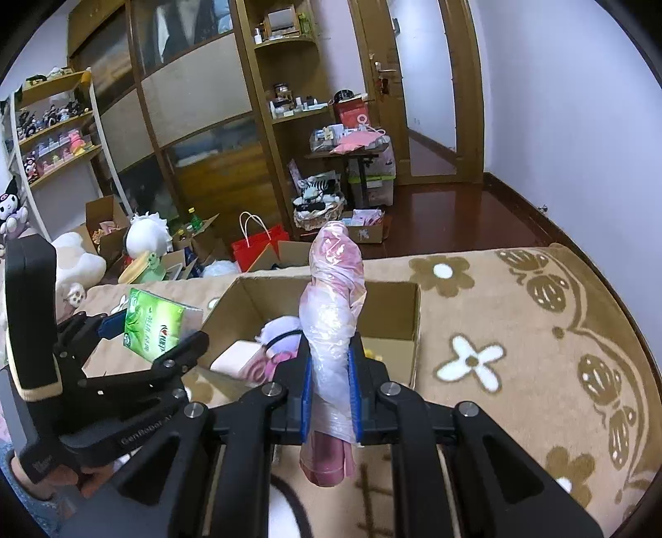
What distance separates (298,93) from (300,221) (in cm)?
76.3

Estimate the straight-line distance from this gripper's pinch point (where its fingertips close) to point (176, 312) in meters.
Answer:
0.110

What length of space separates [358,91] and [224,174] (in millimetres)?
1051

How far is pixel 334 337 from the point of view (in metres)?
0.112

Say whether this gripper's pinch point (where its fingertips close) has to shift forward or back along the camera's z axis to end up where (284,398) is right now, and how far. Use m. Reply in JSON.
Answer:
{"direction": "back", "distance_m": 0.054}

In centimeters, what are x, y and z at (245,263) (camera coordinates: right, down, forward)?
(-32.7, -4.3, 95.8)

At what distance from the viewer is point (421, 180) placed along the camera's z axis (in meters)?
1.842

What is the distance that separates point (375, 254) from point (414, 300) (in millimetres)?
994

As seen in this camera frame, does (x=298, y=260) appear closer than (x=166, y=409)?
No

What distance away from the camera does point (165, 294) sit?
535 millimetres

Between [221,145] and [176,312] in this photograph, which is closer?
[176,312]

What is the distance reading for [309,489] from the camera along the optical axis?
0.669 feet

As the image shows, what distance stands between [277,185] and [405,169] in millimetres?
1036

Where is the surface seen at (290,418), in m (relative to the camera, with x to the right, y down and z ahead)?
(-0.012, 0.043, 0.068)

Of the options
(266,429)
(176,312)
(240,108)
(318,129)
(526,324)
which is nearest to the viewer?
(266,429)

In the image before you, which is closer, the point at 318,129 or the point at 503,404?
the point at 503,404

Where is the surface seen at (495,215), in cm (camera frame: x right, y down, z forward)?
(109.8, -39.1, 141.2)

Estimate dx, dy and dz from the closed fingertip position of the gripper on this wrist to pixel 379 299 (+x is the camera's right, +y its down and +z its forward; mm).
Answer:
(56, -7, 165)

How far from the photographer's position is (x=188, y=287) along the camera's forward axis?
540 mm

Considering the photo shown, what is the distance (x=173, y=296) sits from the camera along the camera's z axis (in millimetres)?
522

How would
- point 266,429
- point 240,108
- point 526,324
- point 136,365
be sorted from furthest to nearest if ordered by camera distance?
point 240,108
point 136,365
point 526,324
point 266,429

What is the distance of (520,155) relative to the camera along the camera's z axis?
48.21 inches

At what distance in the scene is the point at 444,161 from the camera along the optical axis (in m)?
1.766

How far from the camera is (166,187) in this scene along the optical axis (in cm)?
139.5

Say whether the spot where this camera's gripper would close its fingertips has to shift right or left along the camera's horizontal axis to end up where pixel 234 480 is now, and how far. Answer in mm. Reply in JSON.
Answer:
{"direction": "left", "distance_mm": 23}

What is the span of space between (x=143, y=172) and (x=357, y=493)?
6.342ft

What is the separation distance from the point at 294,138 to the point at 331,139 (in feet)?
0.978
